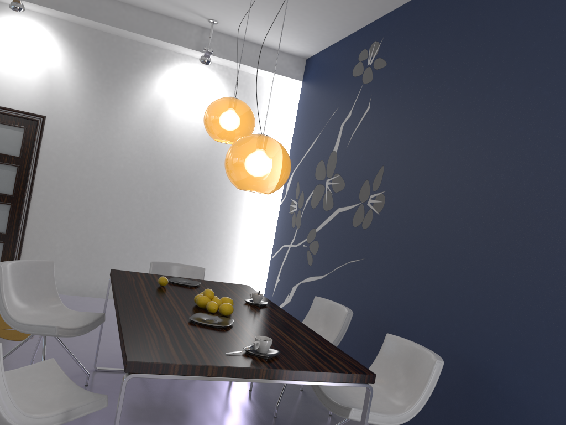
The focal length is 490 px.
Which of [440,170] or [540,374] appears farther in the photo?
[440,170]

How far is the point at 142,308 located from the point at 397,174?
2373mm

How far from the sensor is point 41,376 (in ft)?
7.62

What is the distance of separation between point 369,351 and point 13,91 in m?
4.80

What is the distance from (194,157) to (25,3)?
99.0 inches

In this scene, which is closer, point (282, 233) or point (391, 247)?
point (391, 247)

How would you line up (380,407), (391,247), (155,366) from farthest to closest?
1. (391,247)
2. (380,407)
3. (155,366)

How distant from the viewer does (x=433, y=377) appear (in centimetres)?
269

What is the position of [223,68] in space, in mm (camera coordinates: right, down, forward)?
(-787, -1888, 6428)

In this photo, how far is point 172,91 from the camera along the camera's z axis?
6218 mm

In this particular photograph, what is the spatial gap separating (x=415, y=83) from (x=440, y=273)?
163 centimetres

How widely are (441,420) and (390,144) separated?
7.32 feet

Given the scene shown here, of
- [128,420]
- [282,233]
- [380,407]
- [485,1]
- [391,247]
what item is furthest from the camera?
[282,233]

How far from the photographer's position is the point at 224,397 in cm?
368

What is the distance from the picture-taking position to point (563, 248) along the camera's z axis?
257 centimetres

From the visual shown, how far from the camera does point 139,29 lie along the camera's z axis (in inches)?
226

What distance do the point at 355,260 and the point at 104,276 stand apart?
3302 mm

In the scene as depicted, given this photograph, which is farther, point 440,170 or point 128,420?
point 440,170

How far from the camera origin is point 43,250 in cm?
581

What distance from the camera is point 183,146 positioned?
6.31 meters

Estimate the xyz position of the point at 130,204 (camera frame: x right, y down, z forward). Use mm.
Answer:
(-1903, -100, 6124)

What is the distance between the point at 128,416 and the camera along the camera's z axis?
3110 millimetres

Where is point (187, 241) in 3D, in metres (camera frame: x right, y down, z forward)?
(-1.25, 0.38, 6.41)
